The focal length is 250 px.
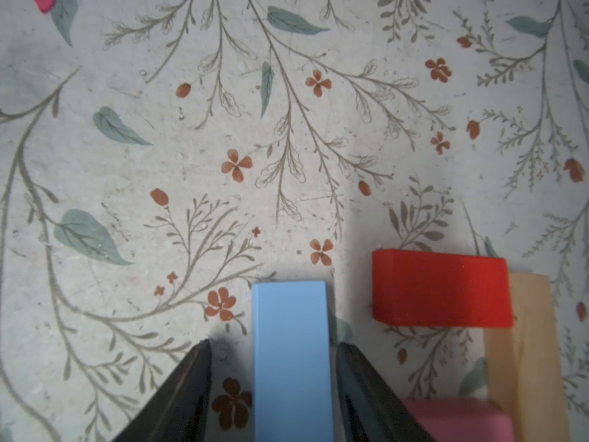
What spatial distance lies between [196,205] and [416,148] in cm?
11.9

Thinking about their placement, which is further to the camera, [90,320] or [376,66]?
[376,66]

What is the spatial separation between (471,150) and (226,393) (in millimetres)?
172

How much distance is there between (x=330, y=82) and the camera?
5.25 inches

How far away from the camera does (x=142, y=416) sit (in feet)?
0.196

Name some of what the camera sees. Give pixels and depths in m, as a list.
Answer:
- tabletop (163, 152): 0.105 m
- light blue block (291, 382): 0.088 m

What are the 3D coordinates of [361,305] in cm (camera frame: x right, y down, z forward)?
(3.0, 3.6, 11.7)

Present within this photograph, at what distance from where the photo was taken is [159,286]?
97 millimetres

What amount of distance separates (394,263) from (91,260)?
0.123m

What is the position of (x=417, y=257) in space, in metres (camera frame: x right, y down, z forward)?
(0.053, 0.015, 0.111)

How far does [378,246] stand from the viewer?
124mm

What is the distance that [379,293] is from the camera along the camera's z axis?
11.4 cm

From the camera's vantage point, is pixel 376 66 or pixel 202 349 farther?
pixel 376 66

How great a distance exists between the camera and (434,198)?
0.137 meters

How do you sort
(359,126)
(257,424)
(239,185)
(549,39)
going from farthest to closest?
1. (549,39)
2. (359,126)
3. (239,185)
4. (257,424)

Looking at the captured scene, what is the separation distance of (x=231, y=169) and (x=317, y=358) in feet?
0.265

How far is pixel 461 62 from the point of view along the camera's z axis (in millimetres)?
160

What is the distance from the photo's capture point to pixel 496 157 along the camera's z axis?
0.153m
